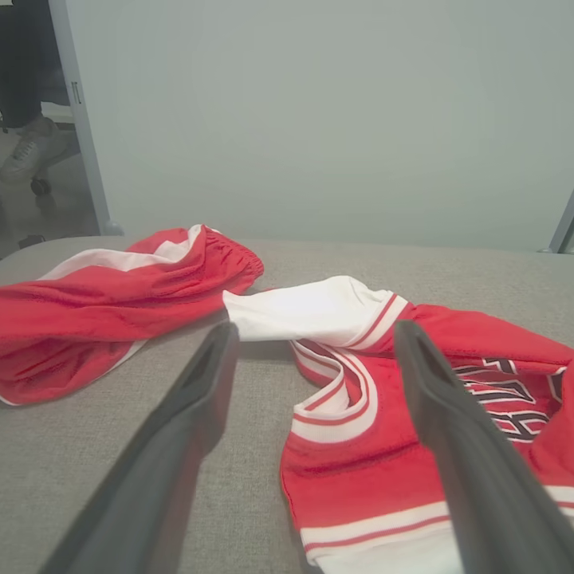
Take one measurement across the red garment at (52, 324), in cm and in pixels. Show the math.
Physical size ≈ 8.3 cm
Opposite edges: (35, 281), (77, 389)
Size in pixels = sqrt((77 - 35)^2 + (389 - 281)^2) = 116 px
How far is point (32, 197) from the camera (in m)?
1.628
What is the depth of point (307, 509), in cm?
21.9
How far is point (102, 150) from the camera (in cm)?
73.4
